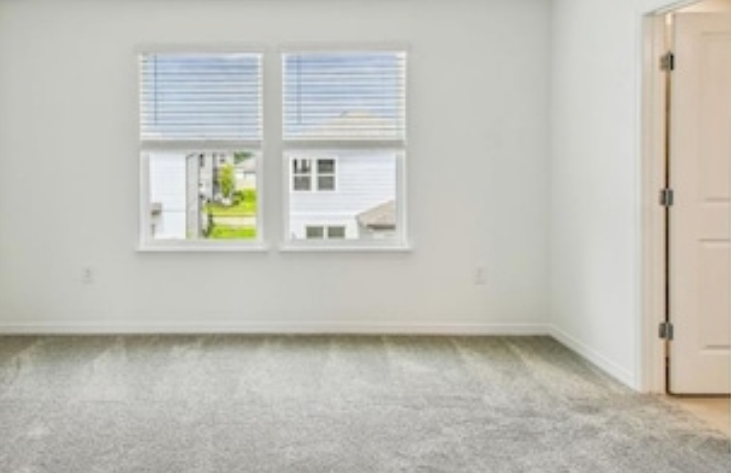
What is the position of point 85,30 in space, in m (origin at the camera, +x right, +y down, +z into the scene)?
(-2.03, -1.49, 5.00)

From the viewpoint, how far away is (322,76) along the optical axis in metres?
5.32

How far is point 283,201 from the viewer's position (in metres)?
5.37

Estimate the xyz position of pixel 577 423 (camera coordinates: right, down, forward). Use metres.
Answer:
(1.01, 0.90, 3.89)

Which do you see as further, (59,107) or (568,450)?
(59,107)

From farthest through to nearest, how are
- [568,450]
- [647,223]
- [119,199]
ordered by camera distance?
[119,199], [647,223], [568,450]

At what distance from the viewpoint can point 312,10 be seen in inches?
205

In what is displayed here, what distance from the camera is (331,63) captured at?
5.32m

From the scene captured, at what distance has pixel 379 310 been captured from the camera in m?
5.51

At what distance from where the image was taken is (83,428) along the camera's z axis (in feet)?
11.5

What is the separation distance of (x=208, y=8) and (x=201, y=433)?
306 centimetres

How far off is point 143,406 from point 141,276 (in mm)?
1617

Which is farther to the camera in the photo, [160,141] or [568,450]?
[160,141]

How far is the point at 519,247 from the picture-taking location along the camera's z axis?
5.57 meters

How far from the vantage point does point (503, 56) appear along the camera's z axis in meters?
5.41

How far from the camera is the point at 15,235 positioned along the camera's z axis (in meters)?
5.12

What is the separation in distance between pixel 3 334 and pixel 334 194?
2.63 meters

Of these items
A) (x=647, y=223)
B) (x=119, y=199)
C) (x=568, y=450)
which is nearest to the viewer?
(x=568, y=450)

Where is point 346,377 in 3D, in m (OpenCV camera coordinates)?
(-0.14, 0.82, 4.47)

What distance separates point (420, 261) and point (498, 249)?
1.85ft

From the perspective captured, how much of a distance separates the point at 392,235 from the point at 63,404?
8.60 ft

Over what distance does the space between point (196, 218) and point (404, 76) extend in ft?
6.06

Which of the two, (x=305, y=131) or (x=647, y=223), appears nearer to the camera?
(x=647, y=223)
